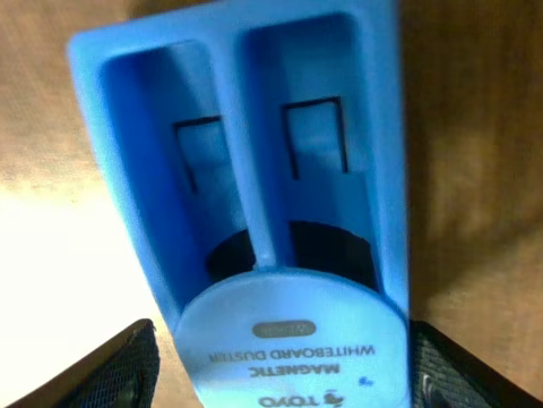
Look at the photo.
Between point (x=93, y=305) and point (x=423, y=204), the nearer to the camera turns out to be point (x=423, y=204).
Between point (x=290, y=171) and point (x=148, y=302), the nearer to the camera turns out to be point (x=290, y=171).
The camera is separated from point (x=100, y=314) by 0.118 metres.
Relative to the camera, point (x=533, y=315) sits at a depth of 0.102 metres.
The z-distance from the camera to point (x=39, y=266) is 0.111 metres.
